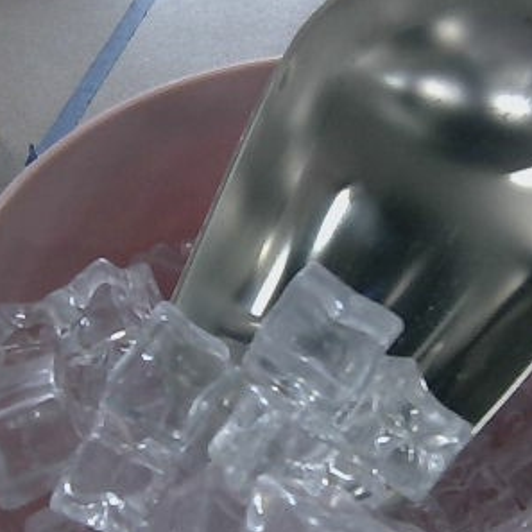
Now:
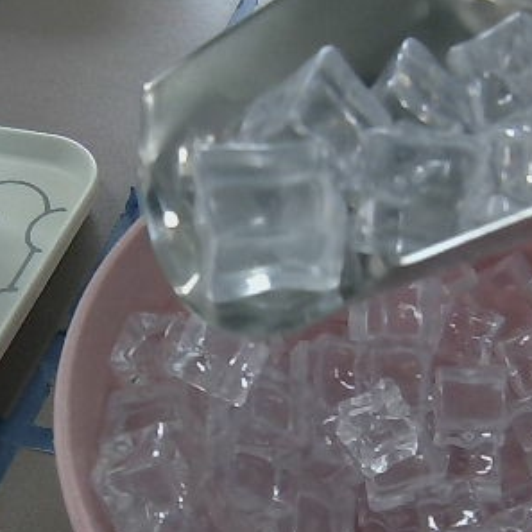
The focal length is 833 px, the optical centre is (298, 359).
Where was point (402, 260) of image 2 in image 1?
moved
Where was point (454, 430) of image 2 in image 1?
moved
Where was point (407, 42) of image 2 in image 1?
moved
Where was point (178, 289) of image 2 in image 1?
moved
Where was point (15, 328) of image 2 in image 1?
out of view
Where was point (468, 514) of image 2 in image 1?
moved
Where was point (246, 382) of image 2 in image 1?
moved
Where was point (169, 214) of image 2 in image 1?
moved
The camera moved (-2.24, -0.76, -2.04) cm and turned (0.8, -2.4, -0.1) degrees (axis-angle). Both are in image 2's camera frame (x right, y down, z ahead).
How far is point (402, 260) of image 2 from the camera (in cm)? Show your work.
In image 1: it moved, so can't triangulate
Estimated depth ≈ 19.6 cm
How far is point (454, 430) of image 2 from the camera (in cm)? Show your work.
In image 1: it moved, so can't triangulate
Estimated depth ≈ 25.2 cm
